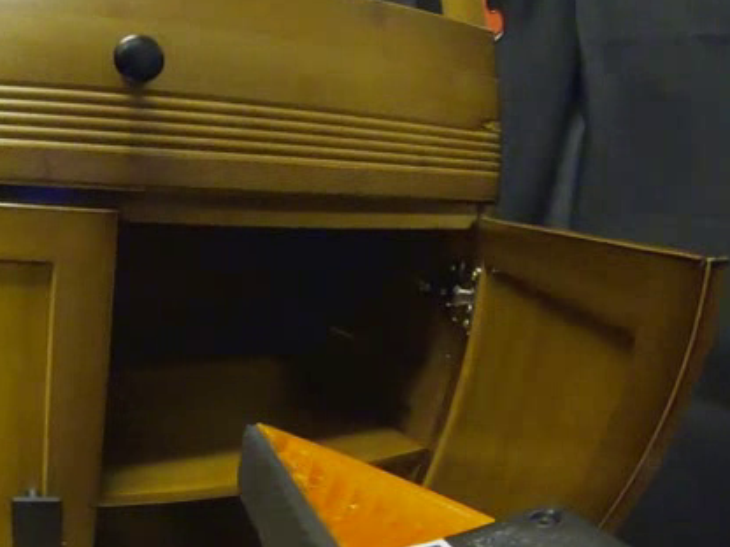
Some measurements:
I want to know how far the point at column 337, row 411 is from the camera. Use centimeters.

50.9

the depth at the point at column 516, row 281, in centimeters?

36.7

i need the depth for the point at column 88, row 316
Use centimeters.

26.5

